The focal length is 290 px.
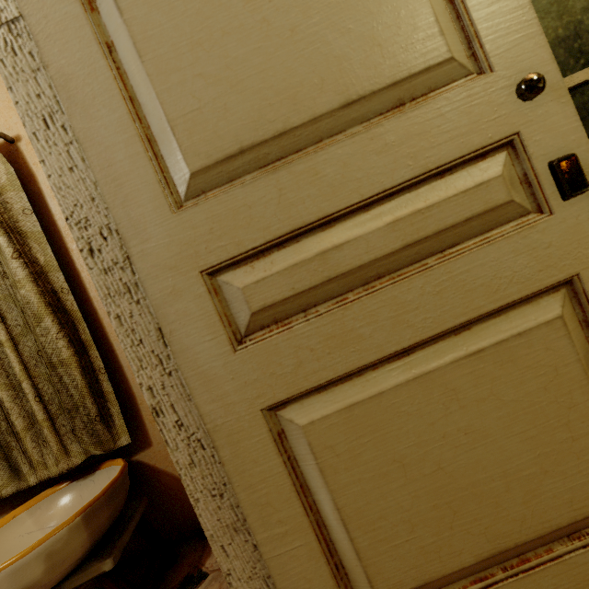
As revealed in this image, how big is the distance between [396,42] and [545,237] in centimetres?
58

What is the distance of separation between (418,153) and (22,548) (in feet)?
7.28

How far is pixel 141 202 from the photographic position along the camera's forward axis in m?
0.71

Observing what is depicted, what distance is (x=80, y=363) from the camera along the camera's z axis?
1.47 m

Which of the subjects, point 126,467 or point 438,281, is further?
point 126,467

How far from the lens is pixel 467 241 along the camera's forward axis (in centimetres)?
73

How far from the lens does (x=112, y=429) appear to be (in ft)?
4.91

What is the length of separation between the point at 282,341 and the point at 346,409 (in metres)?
0.23

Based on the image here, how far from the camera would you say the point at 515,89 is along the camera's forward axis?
0.69m

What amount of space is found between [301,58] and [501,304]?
2.47 ft

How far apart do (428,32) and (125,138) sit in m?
0.76

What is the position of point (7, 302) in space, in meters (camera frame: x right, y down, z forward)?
(-1.46, 0.04, 1.50)

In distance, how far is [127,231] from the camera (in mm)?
711

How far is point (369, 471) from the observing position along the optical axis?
0.72 meters

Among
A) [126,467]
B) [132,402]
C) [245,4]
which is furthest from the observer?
[132,402]

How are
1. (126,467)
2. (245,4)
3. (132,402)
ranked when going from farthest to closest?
(132,402)
(126,467)
(245,4)

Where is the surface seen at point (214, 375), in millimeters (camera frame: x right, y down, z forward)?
(-193, 196, 716)

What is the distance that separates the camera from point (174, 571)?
4.61ft

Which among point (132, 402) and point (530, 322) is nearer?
point (530, 322)

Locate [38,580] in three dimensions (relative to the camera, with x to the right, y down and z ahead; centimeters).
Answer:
(-87, 97, 100)

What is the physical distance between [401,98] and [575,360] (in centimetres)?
76

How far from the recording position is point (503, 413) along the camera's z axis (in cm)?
71

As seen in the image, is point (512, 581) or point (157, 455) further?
point (157, 455)
